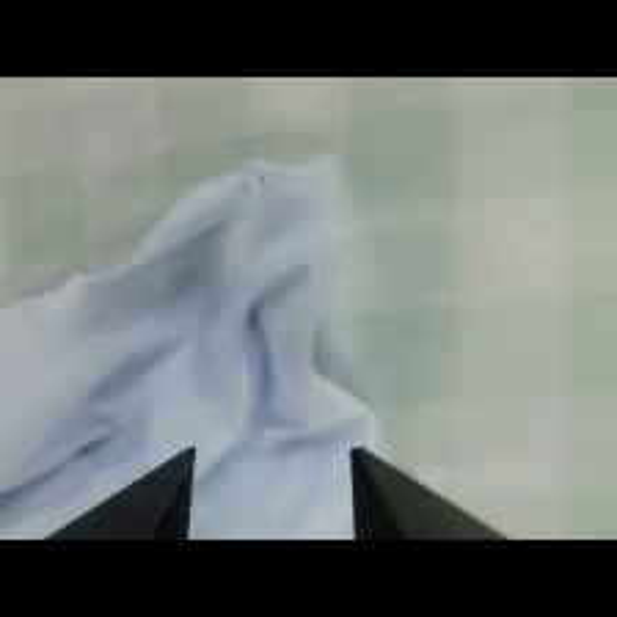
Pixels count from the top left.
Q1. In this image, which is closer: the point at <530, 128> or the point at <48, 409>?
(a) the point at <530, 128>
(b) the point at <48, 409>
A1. (a)

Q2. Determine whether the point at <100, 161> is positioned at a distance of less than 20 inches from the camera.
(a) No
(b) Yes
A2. (b)

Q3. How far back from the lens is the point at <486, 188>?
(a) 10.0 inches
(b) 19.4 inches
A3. (a)

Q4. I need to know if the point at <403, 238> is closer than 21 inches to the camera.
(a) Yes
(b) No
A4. (a)

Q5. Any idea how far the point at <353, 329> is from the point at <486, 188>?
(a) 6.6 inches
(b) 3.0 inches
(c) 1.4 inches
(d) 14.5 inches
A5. (b)

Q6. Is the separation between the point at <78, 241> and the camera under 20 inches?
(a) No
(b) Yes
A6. (b)

